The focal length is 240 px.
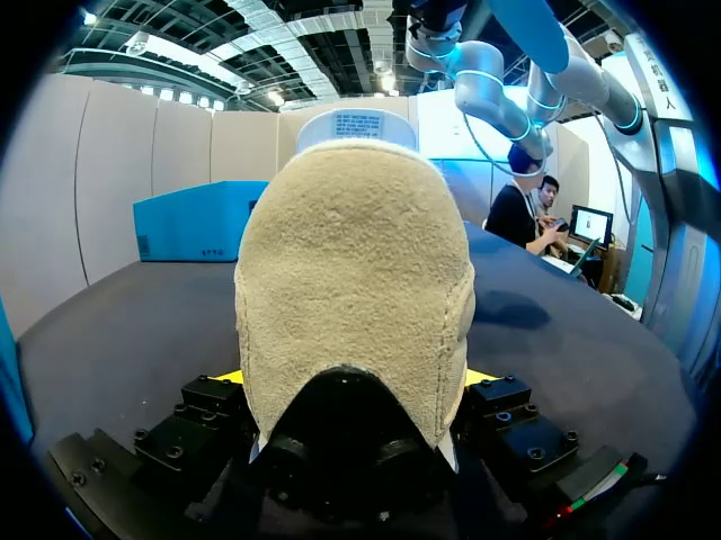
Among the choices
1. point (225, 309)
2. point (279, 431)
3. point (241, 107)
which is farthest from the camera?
point (241, 107)

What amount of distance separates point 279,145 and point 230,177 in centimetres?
70.5

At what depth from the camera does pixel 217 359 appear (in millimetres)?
148

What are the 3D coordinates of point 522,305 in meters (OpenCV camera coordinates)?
(0.194, 0.035, 0.232)

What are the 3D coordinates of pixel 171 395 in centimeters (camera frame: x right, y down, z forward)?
(-12.1, 7.8, 10.5)

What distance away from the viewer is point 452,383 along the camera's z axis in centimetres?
6.1

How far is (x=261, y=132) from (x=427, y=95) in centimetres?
183.2

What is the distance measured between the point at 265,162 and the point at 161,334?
275.7 cm

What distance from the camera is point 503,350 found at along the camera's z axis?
161mm

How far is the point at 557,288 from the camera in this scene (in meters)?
0.28

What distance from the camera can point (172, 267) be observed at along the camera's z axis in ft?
1.14

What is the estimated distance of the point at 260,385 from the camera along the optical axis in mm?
61

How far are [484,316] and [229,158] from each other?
8.978 feet

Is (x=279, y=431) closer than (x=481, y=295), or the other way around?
(x=279, y=431)

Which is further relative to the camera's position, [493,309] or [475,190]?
[475,190]

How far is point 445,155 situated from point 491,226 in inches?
34.60

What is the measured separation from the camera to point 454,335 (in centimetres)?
6.1

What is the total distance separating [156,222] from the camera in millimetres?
349

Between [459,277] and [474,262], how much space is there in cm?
37.7

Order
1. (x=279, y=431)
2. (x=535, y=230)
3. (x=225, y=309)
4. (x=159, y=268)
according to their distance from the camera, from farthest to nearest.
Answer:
(x=535, y=230) → (x=159, y=268) → (x=225, y=309) → (x=279, y=431)

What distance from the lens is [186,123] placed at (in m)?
1.41

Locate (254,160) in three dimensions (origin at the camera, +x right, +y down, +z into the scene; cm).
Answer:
(-117.4, -130.9, 228.7)

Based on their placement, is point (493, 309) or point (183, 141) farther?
point (183, 141)
